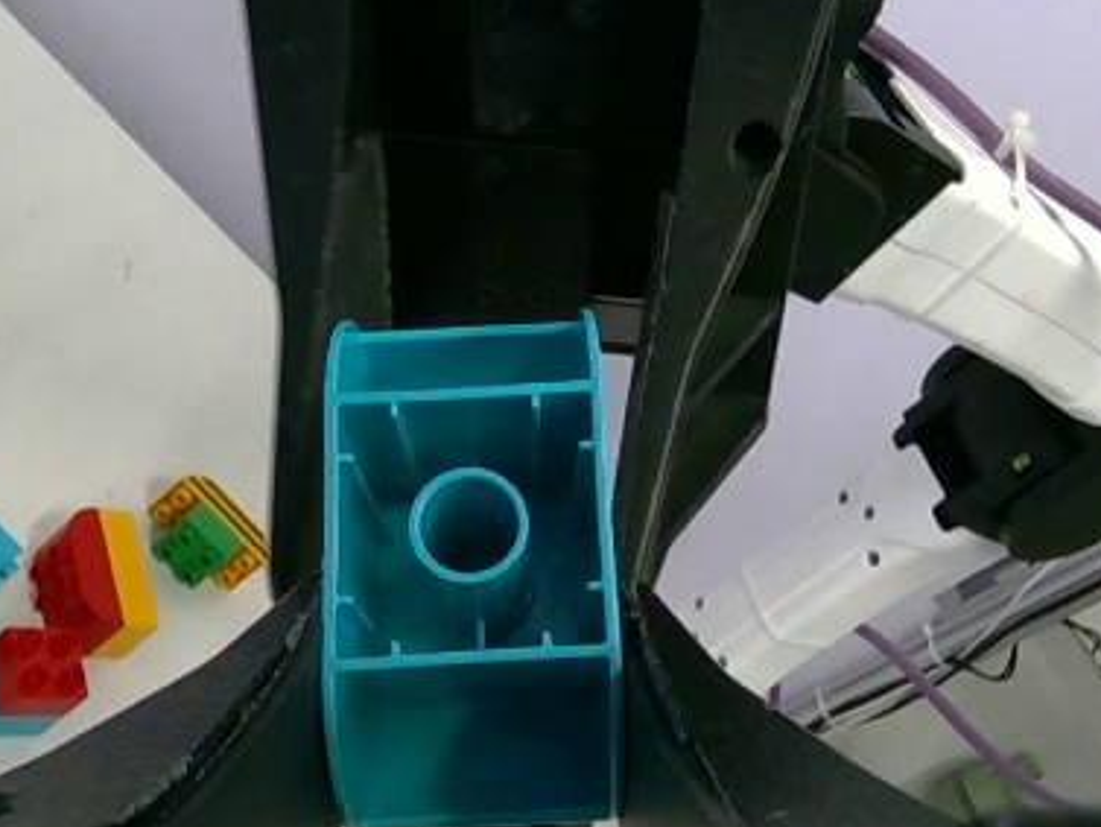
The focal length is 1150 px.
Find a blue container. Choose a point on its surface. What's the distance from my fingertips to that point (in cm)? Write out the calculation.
Where the fingertips would meet: at (481, 596), depth ≈ 14.9 cm
Blue container: at (468, 694), depth ≈ 12.1 cm
Ahead = object depth − fingertip depth = 12.1 − 14.9 = -2.8 cm
Right of the fingertips ≈ 0.0 cm
Down from the fingertips ≈ 0.7 cm
Distance = √(ahead² + right² + down²) = √((-2.8)² + 0.0² + 0.7²) = 2.9 cm
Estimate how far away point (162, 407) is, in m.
0.67
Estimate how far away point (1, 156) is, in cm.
68.2
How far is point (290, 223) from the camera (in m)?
0.18
